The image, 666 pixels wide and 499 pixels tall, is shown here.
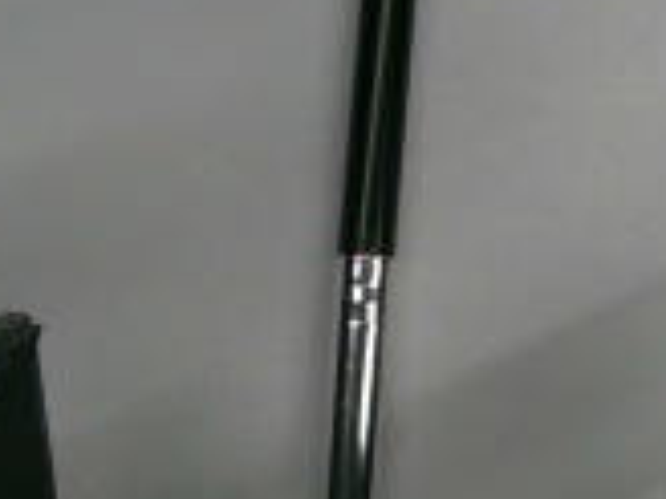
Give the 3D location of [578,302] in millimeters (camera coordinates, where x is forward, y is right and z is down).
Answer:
(119, 34, 7)

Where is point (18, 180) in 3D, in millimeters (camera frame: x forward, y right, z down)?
(117, -41, -9)

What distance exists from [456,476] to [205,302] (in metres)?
0.041

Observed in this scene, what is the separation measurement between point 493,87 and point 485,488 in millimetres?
55

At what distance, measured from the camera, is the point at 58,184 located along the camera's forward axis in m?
0.117

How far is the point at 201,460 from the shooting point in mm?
114

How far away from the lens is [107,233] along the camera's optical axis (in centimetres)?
11.7

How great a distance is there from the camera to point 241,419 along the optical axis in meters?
0.115

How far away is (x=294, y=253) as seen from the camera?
0.386 feet

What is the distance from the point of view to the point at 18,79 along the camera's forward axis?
0.389 feet

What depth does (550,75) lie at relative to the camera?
0.399 ft

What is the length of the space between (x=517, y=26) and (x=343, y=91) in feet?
0.085

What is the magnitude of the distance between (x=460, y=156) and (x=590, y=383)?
36 mm

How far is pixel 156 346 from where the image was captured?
0.380ft

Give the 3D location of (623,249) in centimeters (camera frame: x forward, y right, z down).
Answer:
(11.9, 4.0, 0.0)

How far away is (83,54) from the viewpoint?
0.392 ft
